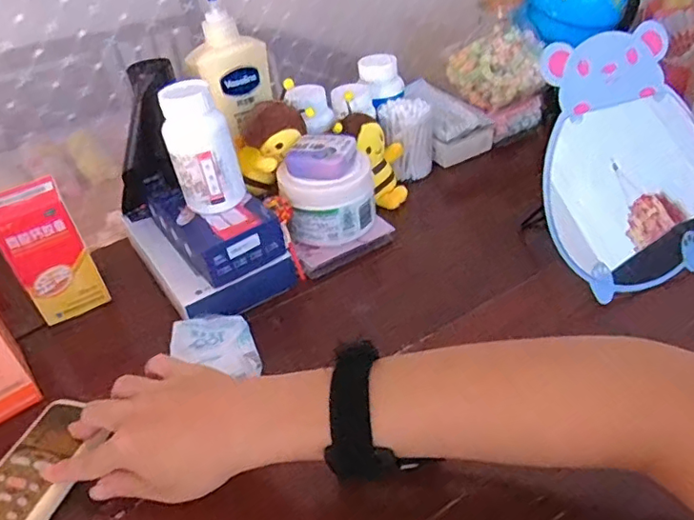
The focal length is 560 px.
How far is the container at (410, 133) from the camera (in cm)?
62.0
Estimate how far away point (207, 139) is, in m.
0.437
